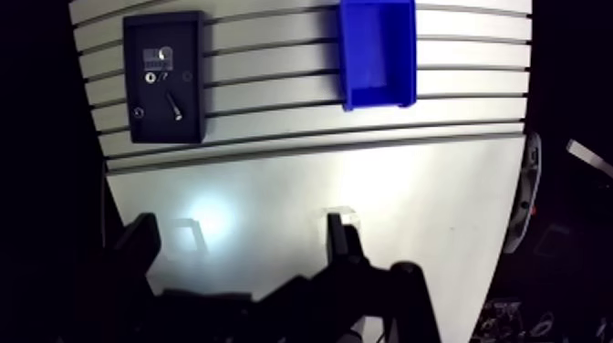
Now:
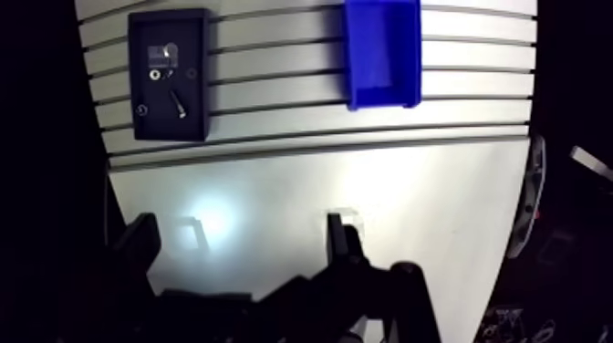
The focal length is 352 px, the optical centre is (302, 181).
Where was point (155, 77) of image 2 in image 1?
[151, 80]
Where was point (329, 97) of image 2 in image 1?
[324, 97]
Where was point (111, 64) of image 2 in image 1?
[107, 67]
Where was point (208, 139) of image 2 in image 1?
[205, 140]
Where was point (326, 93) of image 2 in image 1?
[321, 93]
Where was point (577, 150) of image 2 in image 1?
[573, 143]
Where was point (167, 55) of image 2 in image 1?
[162, 58]
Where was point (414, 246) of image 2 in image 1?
[412, 244]
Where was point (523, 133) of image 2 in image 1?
[518, 131]
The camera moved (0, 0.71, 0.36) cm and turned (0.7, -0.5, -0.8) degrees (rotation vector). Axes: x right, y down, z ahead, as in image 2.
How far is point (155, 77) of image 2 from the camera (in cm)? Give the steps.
In image 1: (151, 80)
Lens distortion: too large to triangulate
Depth by eye ≈ 50.7 cm
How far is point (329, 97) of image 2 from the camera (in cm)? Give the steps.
In image 1: (324, 97)
Lens distortion: small
Without the rotation = (324, 97) rotated by (-0.7, 0.5, 0.8) degrees = (328, 102)
Shift in y = 102 − 97 = 5 px, too small to triangulate
Depth by eye ≈ 54.0 cm
